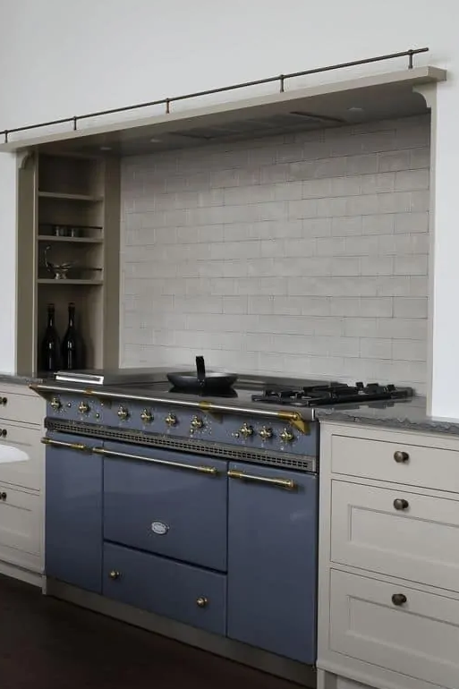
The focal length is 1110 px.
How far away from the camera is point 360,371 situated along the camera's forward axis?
4802 millimetres

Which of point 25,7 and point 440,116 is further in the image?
point 25,7

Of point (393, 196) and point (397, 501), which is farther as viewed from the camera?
point (393, 196)

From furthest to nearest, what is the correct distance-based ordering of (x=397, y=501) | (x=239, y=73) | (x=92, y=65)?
(x=92, y=65)
(x=239, y=73)
(x=397, y=501)

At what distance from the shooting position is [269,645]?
4.17 m

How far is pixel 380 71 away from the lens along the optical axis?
399 cm

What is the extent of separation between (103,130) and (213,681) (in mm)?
2428

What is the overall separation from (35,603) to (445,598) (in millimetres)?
2276

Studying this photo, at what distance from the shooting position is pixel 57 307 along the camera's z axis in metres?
6.09

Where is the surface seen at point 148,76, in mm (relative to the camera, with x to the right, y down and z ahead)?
(-365, -1215, 5013)

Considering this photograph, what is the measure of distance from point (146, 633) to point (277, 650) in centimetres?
82

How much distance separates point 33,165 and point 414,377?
2425 mm

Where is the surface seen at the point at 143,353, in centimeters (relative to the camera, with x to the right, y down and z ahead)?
(-46, 5, 594)

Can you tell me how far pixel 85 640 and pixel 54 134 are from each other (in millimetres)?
2360

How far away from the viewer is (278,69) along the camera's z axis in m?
4.37

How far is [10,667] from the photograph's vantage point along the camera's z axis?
14.0 feet

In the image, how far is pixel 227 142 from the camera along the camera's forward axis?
17.5ft

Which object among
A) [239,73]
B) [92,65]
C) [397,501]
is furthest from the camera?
[92,65]

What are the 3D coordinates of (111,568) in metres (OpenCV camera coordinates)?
(-0.52, 0.99, 4.89)

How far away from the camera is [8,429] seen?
556cm

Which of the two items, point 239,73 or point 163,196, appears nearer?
point 239,73

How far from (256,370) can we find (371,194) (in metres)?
1.06

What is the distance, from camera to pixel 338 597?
3.94m
